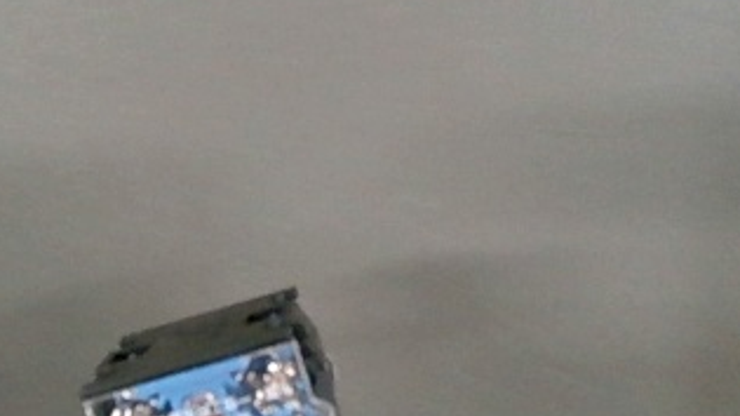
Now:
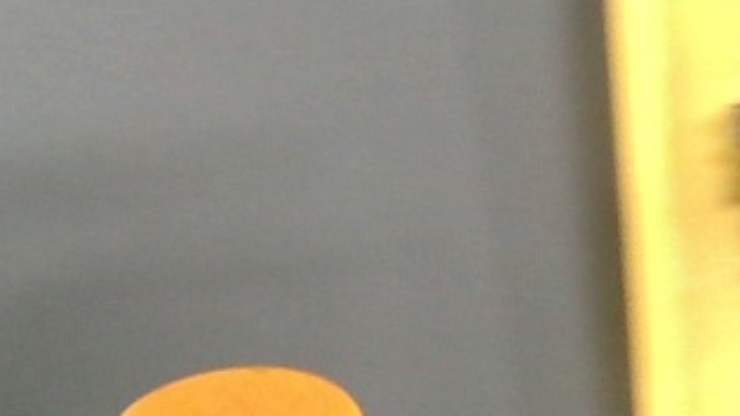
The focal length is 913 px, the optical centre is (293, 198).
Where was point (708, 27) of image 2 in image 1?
out of view
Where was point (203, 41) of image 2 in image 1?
[303, 168]
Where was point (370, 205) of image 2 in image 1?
out of view
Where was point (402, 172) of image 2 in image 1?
[574, 408]
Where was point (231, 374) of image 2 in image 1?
moved
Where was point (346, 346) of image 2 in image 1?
out of view
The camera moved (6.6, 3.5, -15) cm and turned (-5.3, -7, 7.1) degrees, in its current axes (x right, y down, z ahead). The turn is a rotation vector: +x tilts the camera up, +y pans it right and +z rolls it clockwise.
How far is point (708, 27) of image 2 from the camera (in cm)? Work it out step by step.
Same point in image 1: out of view, so can't triangulate
Estimated depth ≈ 36.3 cm
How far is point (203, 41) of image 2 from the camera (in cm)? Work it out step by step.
Same point in image 1: (303, 168)
Lens distortion: small
With the camera's turn undone = (303, 168) rotated by (5.3, 7, -7.1) degrees = (406, 74)
Disparity in x = 406 − 203 = 203 px
Pixels from centre = 406 − 293 = 113 px
Depth = (focal length × move right − pixels from centre × move ahead) ÷ disparity = (913 × 6.6 − 113 × (-15)) ÷ 203 = (6025.8 − (-1695)) ÷ 203 = 7720.8 ÷ 203 = 38.0 cm
